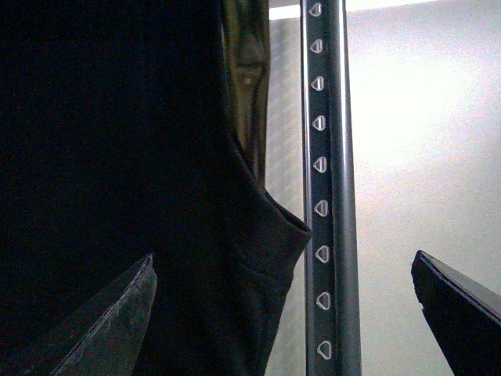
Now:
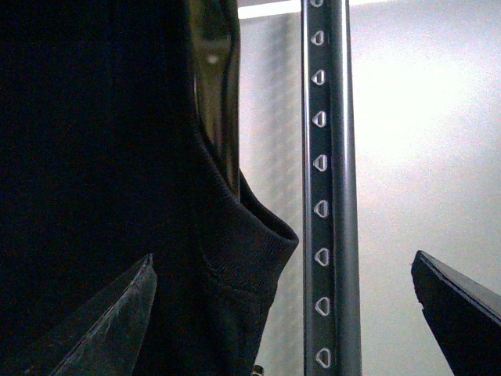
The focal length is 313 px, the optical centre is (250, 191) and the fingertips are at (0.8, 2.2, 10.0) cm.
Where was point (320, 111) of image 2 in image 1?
[319, 116]
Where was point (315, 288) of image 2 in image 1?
[316, 284]
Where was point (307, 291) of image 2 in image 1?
[308, 286]
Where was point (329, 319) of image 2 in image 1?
[329, 313]
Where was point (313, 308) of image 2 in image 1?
[314, 302]
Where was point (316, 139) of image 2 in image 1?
[316, 142]
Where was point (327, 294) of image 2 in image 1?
[328, 290]
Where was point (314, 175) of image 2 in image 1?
[314, 176]
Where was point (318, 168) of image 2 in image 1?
[318, 169]
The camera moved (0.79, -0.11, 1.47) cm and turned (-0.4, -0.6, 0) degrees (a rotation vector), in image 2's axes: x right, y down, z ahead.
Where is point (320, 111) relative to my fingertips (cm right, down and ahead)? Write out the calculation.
Match in image 1: (319, 116)
Lens distortion: small
With the camera's turn undone = (319, 116) rotated by (0.4, 0.6, 0) degrees = (323, 114)
Parallax in x = 323 - 320 = 3 px, too small to triangulate
Estimated depth: about 32.0 cm
Right of the camera = (x - centre x) * depth / focal length = (320 - 250) * 32.0 / 313 = 7.2 cm
Down from the camera = (y - centre y) * depth / focal length = (111 - 191) * 32.0 / 313 = -8.2 cm
From the fingertips = (right, down, depth) - fingertips = (7.2, -8.2, 32.0) - (0.8, 2.2, 10.0) = (6.4, -10.4, 22.0) cm
If I closed now, would that point be between the fingertips? no
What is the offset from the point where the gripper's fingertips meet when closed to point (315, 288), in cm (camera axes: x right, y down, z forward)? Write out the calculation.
Match in image 1: (316, 284)
Lens distortion: small
With the camera's turn undone = (316, 284) rotated by (0.4, 0.6, 0) degrees = (319, 282)
Parallax in y = 282 - 288 = -6 px, too small to triangulate
Estimated depth: about 23.0 cm
Right of the camera = (x - centre x) * depth / focal length = (315 - 250) * 23.0 / 313 = 4.8 cm
Down from the camera = (y - centre y) * depth / focal length = (288 - 191) * 23.0 / 313 = 7.1 cm
From the fingertips = (right, down, depth) - fingertips = (4.8, 7.1, 23.0) - (0.8, 2.2, 10.0) = (4.0, 4.9, 13.0) cm
If I closed now, would that point be between the fingertips? no
